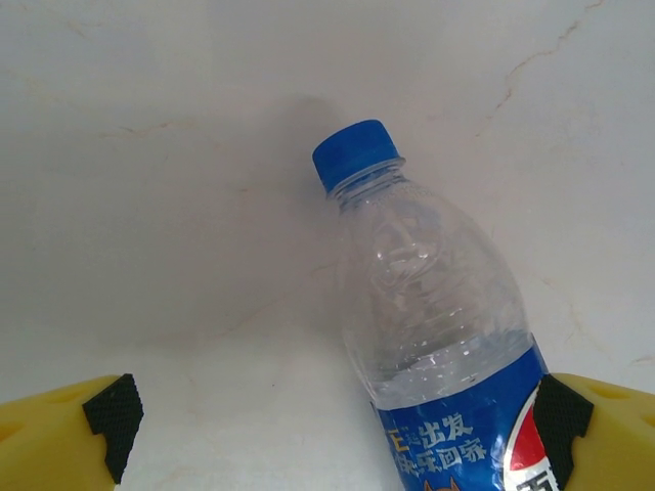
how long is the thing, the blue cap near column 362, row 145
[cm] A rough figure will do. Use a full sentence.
A ruler laid along the blue cap near column 362, row 145 would read about 3 cm.
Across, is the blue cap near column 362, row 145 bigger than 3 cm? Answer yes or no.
No.
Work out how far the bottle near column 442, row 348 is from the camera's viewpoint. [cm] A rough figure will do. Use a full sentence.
The z-distance from the camera to the bottle near column 442, row 348 is 13 cm.
